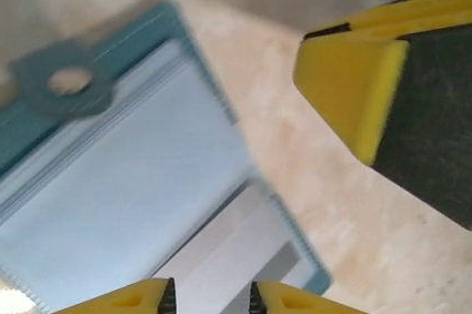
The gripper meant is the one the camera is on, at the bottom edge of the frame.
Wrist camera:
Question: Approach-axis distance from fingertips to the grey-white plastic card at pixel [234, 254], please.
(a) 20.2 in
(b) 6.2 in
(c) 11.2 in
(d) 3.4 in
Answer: d

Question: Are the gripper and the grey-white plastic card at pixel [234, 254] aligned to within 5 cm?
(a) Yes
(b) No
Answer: b

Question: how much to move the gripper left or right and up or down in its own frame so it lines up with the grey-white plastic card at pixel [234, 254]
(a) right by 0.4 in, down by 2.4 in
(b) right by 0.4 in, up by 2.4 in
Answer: a

